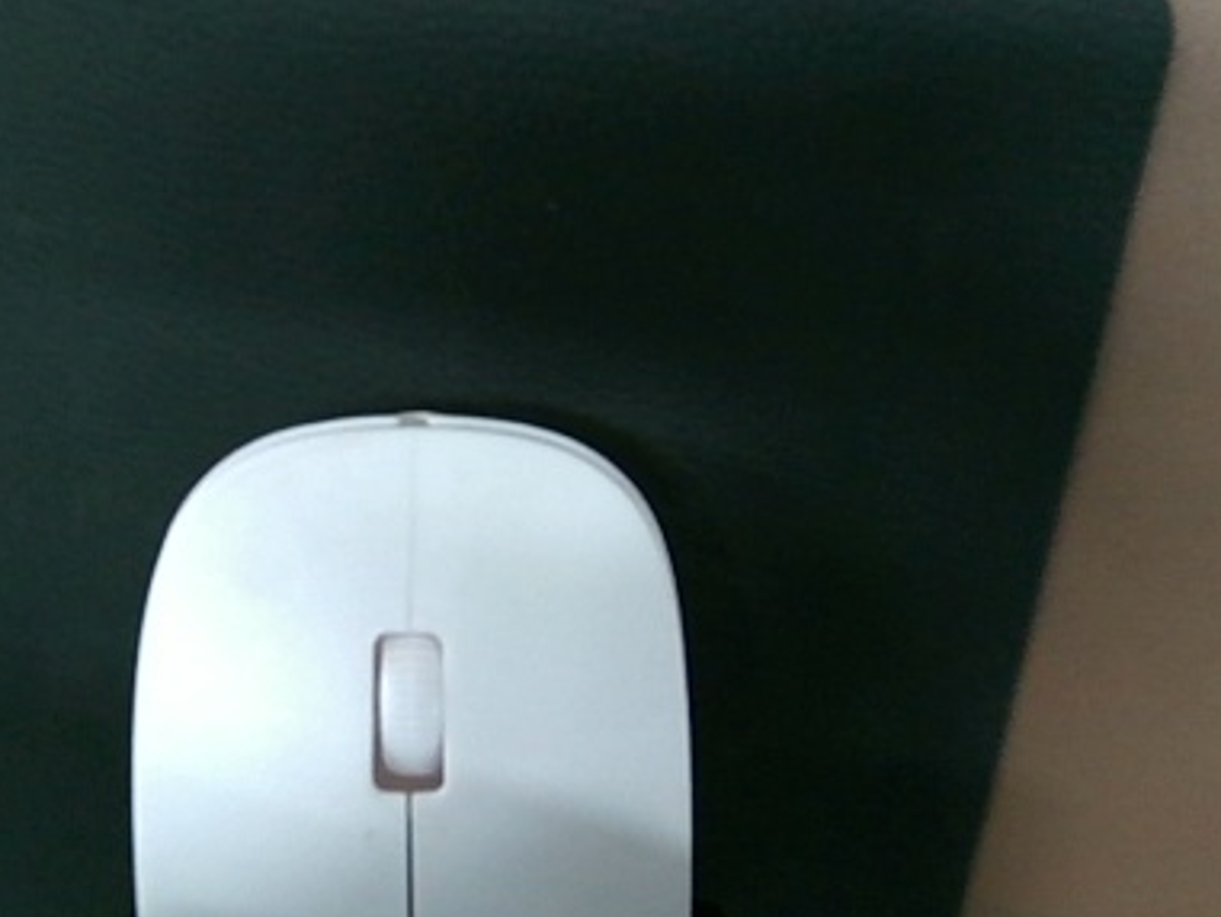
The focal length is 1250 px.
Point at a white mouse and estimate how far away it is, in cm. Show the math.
Location: (415, 697)
Endpoints: (136, 828), (690, 828)
Span in the image = 690 - 136 = 554 px
Actual span ≈ 5.9 cm
Depth = focal length × actual span / span in the image = 1250 × 5.9 / 554 = 13.3 cm
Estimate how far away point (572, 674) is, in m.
0.130
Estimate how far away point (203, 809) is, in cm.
13.1
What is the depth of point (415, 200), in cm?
13.8
